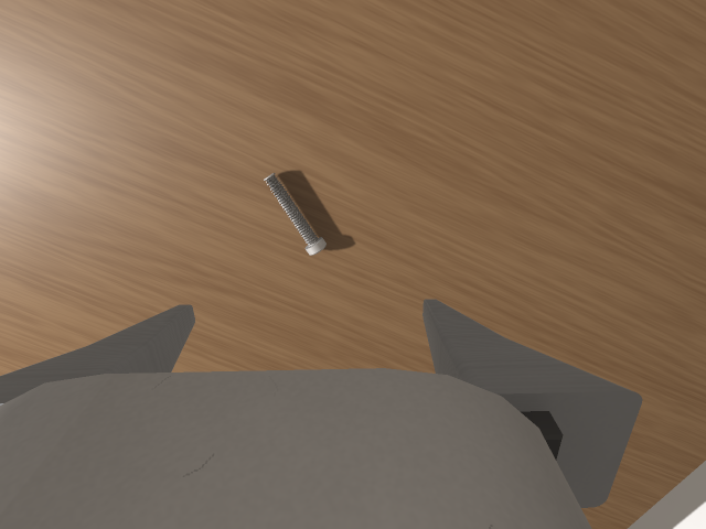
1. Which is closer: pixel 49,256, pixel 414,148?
It's pixel 414,148.
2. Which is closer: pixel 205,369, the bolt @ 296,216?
It's the bolt @ 296,216.
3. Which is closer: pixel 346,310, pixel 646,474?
It's pixel 346,310.
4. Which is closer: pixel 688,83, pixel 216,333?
It's pixel 688,83.
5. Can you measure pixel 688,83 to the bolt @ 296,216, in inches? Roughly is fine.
~8 in
